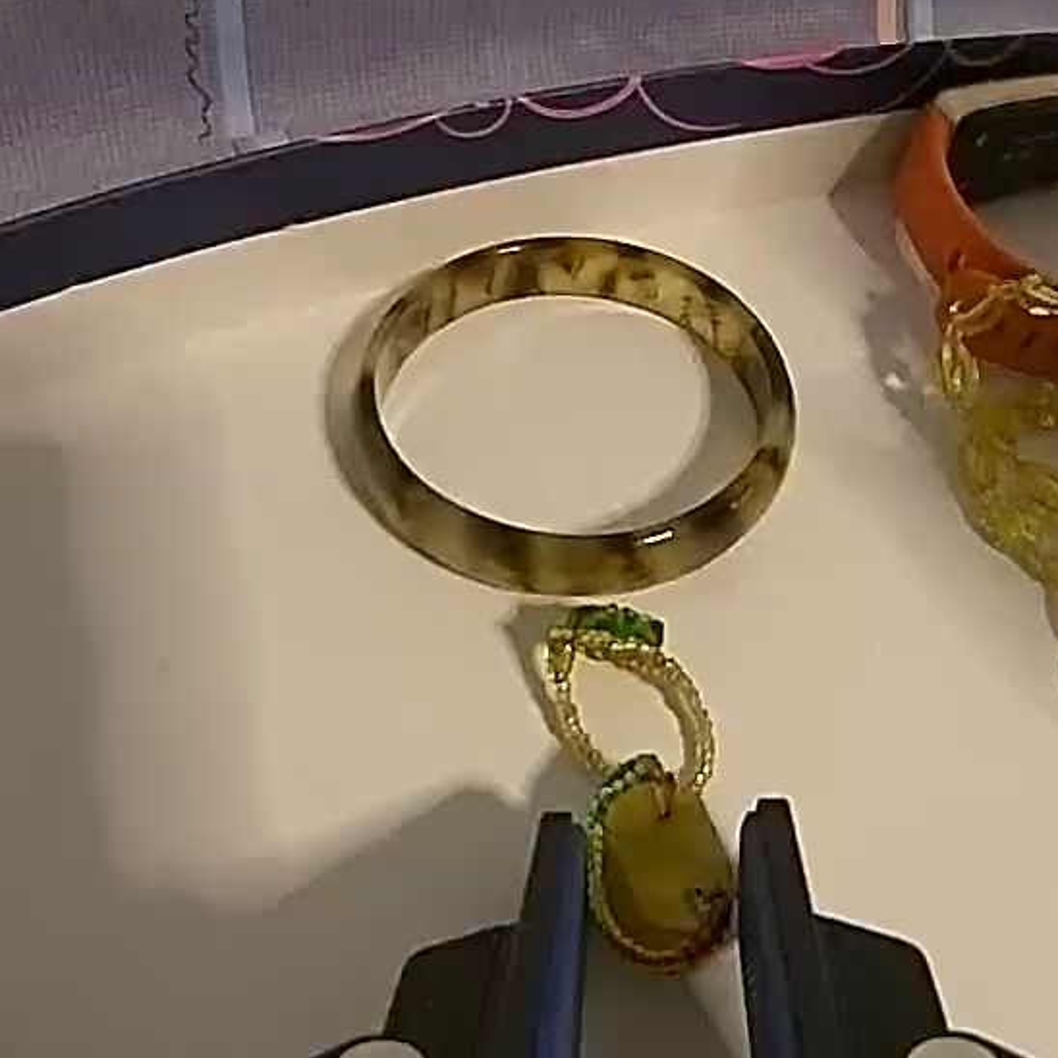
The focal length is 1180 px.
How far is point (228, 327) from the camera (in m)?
0.17
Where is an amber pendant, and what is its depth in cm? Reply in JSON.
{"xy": [665, 879], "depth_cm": 12.4}
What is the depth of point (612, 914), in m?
0.12
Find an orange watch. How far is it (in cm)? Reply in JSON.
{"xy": [987, 139], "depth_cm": 19.5}
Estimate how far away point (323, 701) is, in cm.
14.0
